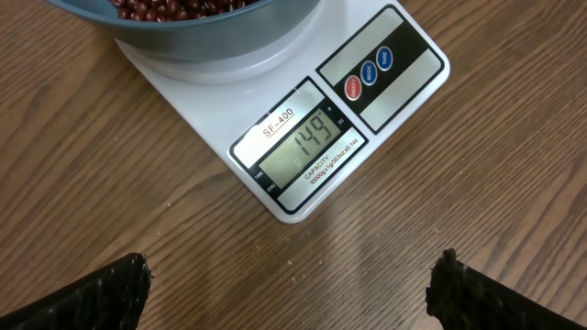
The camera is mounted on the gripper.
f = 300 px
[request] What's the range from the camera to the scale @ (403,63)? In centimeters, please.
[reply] 18.9 cm
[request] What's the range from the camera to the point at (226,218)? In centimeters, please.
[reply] 19.2 cm
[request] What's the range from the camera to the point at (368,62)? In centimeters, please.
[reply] 18.6 cm
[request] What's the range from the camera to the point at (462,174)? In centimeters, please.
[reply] 19.8 cm
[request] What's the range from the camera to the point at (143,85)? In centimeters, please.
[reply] 20.4 cm
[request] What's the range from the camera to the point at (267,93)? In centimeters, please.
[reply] 18.0 cm
